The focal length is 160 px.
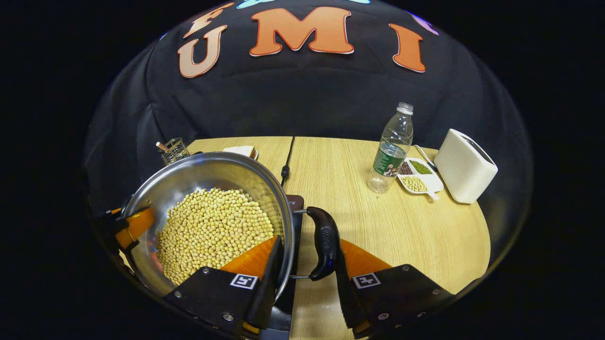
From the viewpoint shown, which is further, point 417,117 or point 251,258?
point 417,117

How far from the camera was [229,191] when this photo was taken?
22.4 centimetres

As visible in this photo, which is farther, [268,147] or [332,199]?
[268,147]

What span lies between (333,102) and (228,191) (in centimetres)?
51.2

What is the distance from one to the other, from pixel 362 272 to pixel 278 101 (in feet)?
2.005

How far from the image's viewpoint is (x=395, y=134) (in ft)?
0.730

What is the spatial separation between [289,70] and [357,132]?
0.401 m

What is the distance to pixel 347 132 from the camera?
23.96 inches

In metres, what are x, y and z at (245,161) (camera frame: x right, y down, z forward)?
(-0.074, -0.018, 0.183)

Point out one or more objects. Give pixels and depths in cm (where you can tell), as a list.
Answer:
- pot (208, 173): 20.9 cm
- bottle (393, 149): 23.9 cm
- cooktop (295, 204)
- white box (465, 165)

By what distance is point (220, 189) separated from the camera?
0.227m

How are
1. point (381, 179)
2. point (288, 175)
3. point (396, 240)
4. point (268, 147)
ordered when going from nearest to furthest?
point (396, 240) < point (381, 179) < point (288, 175) < point (268, 147)

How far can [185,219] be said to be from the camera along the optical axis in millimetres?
178

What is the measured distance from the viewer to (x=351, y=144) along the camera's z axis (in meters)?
0.501

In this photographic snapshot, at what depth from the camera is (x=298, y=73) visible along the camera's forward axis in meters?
0.439

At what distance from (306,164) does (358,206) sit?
0.624 feet

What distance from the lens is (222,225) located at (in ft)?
0.596

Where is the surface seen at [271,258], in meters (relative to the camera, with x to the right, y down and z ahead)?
(-0.023, 0.070, 0.093)
